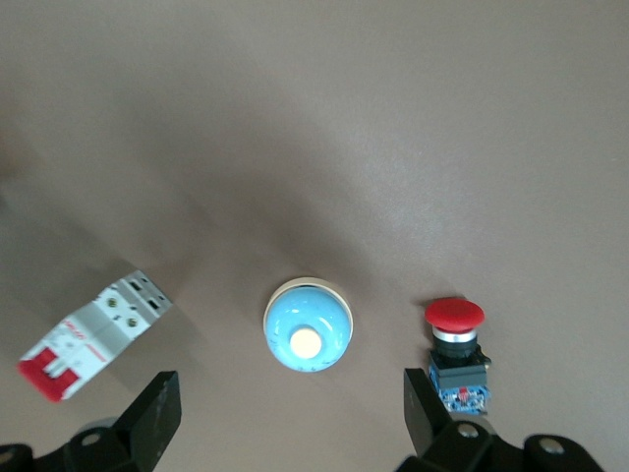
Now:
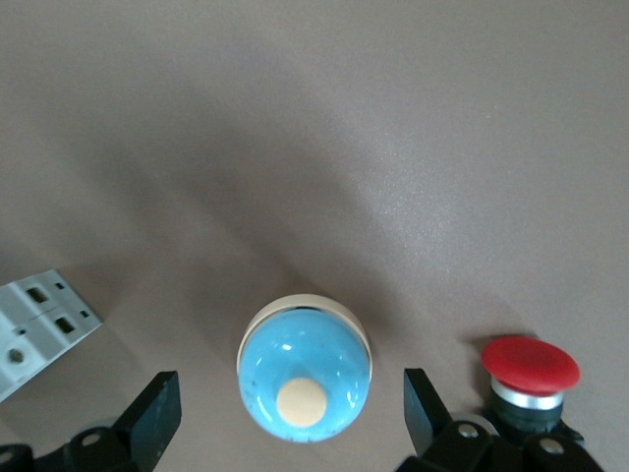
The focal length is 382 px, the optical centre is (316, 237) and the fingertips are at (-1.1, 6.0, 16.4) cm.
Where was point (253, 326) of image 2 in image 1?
[273, 299]
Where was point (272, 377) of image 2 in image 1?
[287, 330]
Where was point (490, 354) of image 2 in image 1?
[431, 311]
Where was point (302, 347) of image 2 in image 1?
[305, 310]
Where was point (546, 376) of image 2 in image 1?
[463, 320]
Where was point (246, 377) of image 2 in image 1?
[270, 331]
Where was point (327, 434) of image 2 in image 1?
[324, 364]
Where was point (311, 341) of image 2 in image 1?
[311, 307]
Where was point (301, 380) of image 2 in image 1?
[305, 329]
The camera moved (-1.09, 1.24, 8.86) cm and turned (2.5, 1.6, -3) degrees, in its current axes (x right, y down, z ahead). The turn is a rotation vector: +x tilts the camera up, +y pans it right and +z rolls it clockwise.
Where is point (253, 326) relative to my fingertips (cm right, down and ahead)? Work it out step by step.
Match in image 1: (273, 299)
Lens distortion: small, but the point shifts too little to triangulate reliably
Estimated depth ≈ 17.5 cm
Right of the camera = (x − centre x) × depth ÷ focal length = (253 − 316) × 17.5 ÷ 382 = -2.9 cm
Down from the camera = (y − centre y) × depth ÷ focal length = (326 − 237) × 17.5 ÷ 382 = 4.1 cm
Offset = (right, down, depth) − fingertips = (-2.9, 4.1, 17.5) − (-1.1, 6.0, 16.4) = (-1.8, -1.9, 1.1) cm
Would closing now pinch that exact spot? maybe
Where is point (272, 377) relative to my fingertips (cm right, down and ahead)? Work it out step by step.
Match in image 1: (287, 330)
Lens distortion: small
Without the rotation = (287, 330) rotated by (-2.5, -1.6, 3) degrees = (271, 346)
Shift in y = 346 − 377 = -31 px
Pixels from centre = 346 − 237 = 109 px
Depth = (focal length × move down − pixels from centre × move ahead) ÷ shift = (382 × 1.24 − 109 × 8.86) ÷ (-31) = (473.68 − 965.74) ÷ (-31) = -492.06 ÷ (-31) = 15.9 cm
Right of the camera = (x − centre x) × depth ÷ focal length = (272 − 316) × 15.9 ÷ 382 = -1.8 cm
Down from the camera = (y − centre y) × depth ÷ focal length = (377 − 237) × 15.9 ÷ 382 = 5.8 cm
Offset = (right, down, depth) − fingertips = (-1.8, 5.8, 15.9) − (-1.1, 6.0, 16.4) = (-0.7, -0.2, -0.5) cm
Would closing now pinch that exact spot? yes
